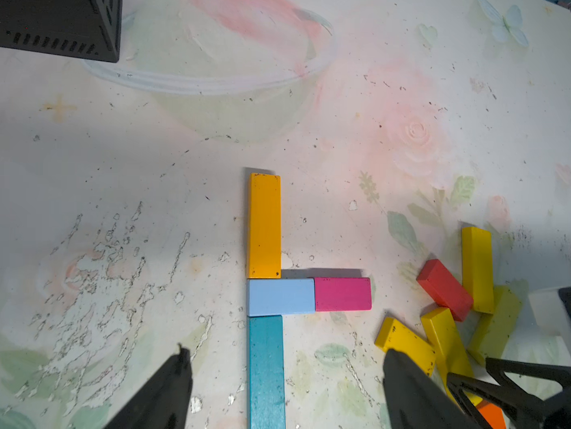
Give me the in-plane correction for aiming the gripper at the long teal block at (267, 367).
Answer:
0.7 inches left, then 5.1 inches down.
Give the distance from the end effector fingertips to the short light blue block at (281, 297).
Answer:
5.7 inches.
Along the approach direction, how far must the gripper still advance to reach the short magenta block at (342, 294)?
Answer:
5.0 inches.
if the hand moves 2 inches straight ahead, does it still fall short of the long teal block at (267, 367)
Yes or no?
Answer:
Yes.
whats the distance gripper tips -> the long amber-yellow block at (263, 224)
Answer:
6.1 inches.
